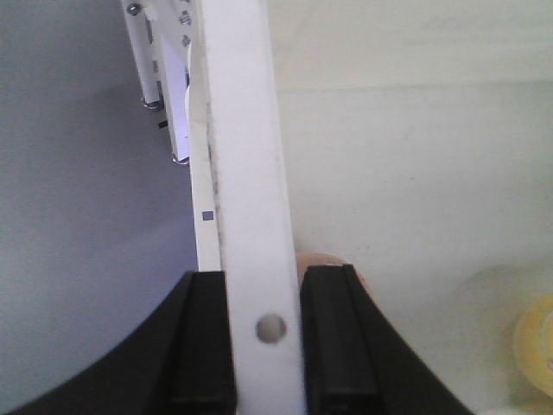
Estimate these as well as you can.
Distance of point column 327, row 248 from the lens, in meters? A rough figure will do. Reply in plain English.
The camera is 0.33 meters from point column 327, row 248.
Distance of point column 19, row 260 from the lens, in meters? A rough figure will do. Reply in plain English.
The camera is 1.15 meters from point column 19, row 260.
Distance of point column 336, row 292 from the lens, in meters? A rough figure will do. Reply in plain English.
The camera is 0.09 meters from point column 336, row 292.
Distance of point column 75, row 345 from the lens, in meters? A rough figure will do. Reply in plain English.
The camera is 1.14 meters from point column 75, row 345.
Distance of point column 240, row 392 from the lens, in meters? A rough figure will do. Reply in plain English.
The camera is 0.08 meters from point column 240, row 392.
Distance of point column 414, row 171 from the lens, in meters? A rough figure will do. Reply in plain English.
The camera is 0.35 meters from point column 414, row 171.
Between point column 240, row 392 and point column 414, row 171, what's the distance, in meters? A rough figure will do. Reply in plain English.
Close to 0.30 meters.
